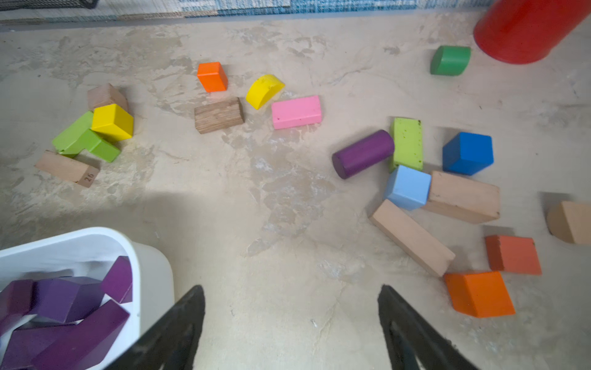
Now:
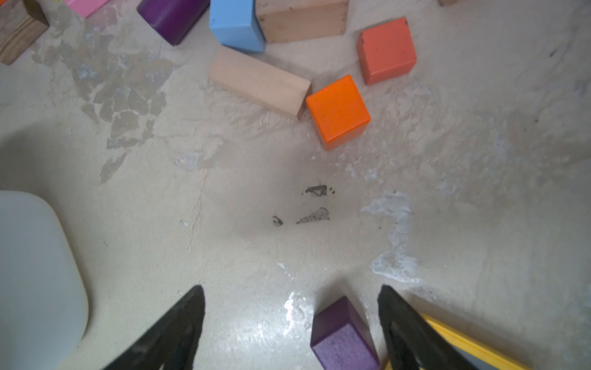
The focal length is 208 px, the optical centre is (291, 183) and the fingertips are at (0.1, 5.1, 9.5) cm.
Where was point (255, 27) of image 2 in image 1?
[423, 203]
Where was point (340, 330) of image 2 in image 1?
out of view
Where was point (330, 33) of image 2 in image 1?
[466, 220]
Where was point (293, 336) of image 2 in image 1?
out of view
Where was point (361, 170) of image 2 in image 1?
[483, 339]
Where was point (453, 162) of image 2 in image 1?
out of view
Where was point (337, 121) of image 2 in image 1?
[487, 304]
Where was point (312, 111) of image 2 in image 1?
[468, 287]
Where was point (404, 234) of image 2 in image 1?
out of view
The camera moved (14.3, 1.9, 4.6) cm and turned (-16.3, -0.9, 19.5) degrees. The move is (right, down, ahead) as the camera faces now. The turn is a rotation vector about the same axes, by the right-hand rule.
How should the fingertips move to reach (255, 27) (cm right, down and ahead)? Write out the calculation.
In image 1: (423, 203)
Lens distortion: small
Corrected for the turn = (423, 203) rotated by (16.3, 0.9, -19.5) degrees = (422, 95)
Disparity in x = 422 − 255 = 167 px
Pixels from centre = 422 − 291 = 131 px
Depth = (focal length × move right − pixels from centre × move ahead) / disparity = (208 × 14.3 − 131 × 4.6) / 167 = (2974.4 − 602.6) / 167 = 2371.8 / 167 = 14.2 cm
Right of the camera ≈ -2.5 cm
Down from the camera ≈ -9.9 cm
Offset = (right, down, depth) − fingertips = (-2.5, -9.9, 14.2) − (0.1, 5.1, 9.5) = (-2.6, -15.0, 4.7) cm
Between the fingers? no
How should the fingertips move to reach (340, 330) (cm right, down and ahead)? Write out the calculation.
In image 1: out of view, so can't triangulate
Estimated depth ≈ 11.9 cm
Right of the camera ≈ 2.8 cm
Down from the camera ≈ 7.8 cm
Offset = (right, down, depth) − fingertips = (2.8, 7.8, 11.9) − (0.1, 5.1, 9.5) = (2.7, 2.7, 2.4) cm
Between the fingers? no
